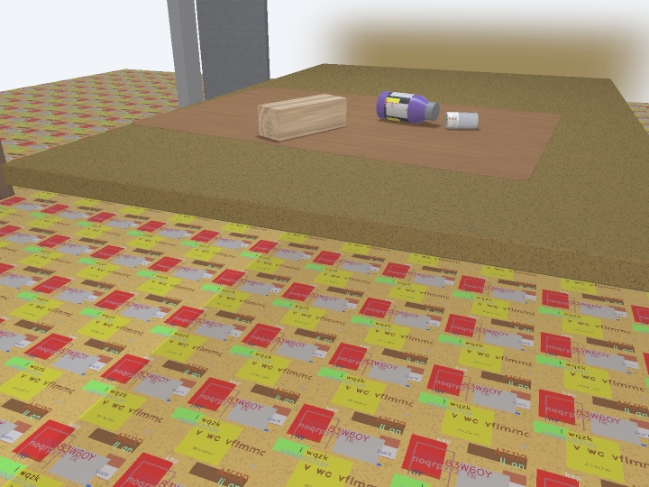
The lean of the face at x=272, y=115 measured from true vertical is 0°.
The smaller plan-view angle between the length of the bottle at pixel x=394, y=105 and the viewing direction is 54°.
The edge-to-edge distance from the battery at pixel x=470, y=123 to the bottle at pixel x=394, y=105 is 1.4 centimetres.
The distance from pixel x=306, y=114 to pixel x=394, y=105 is 17.1 centimetres.
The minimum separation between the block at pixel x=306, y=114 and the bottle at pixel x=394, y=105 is 6.8 centimetres.
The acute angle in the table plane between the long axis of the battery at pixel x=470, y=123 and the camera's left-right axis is 1°.
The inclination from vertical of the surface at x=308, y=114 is 0°.
